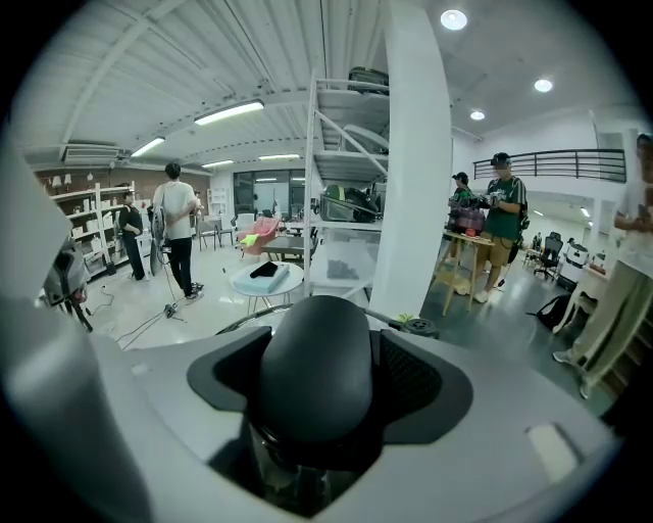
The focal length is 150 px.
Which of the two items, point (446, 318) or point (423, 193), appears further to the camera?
point (446, 318)

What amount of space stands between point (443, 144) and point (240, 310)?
2189 mm

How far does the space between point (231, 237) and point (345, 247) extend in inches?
167.17

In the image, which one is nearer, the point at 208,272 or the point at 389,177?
the point at 389,177

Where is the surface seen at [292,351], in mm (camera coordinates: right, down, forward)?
(-21, 59, 85)

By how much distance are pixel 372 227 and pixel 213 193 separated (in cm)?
642.3

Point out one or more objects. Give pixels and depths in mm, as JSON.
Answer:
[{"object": "black lid handle", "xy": [311, 348], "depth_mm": 88}]

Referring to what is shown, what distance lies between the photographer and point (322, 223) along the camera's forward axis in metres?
0.920

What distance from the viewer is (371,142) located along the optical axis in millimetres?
855

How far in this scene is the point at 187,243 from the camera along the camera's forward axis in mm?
1451

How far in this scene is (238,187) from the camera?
15.686 ft

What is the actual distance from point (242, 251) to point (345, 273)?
3.286 metres

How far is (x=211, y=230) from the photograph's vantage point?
3.762m

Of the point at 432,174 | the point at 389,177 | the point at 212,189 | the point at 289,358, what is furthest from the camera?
the point at 212,189

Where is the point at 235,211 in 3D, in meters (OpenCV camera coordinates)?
(-3.373, -1.644, 5.068)

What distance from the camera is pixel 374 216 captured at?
40.99 inches

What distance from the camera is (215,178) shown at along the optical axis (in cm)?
467.5

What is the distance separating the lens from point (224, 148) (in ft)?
11.890
